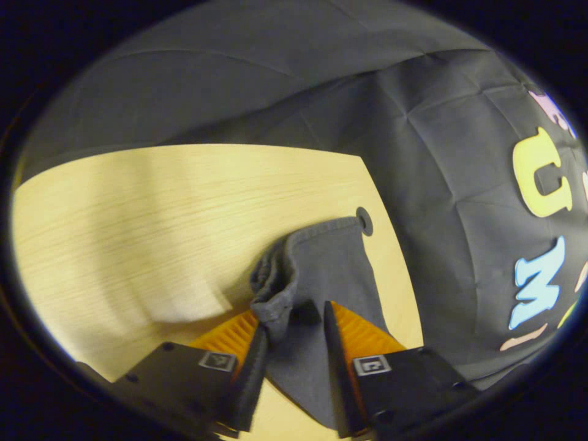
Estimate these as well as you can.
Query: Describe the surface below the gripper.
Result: It is a light wooden tabletop with a visible grain.
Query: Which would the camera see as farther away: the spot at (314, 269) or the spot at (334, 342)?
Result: The spot at (314, 269).
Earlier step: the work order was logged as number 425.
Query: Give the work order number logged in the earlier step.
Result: Number 425
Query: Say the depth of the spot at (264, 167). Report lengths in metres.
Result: 0.198 metres, roughly.
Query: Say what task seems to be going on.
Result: The gripper seems to be folding or handling a piece of dark grey fabric.
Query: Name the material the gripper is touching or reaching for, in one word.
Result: Fabric
